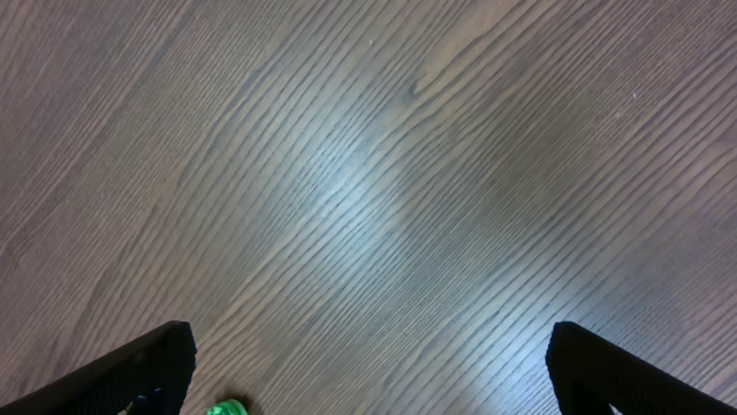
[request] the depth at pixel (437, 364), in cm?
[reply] It's about 35.6cm away.
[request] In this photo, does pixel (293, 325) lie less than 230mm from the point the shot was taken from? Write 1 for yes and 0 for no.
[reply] 0
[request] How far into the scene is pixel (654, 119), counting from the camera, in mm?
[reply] It's roughly 307mm from the lens.
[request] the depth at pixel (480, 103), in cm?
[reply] The depth is 32.2cm.
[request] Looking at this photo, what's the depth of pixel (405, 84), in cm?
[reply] Somewhere near 32.8cm.
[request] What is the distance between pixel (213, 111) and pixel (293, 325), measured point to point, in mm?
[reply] I'd say 221mm.
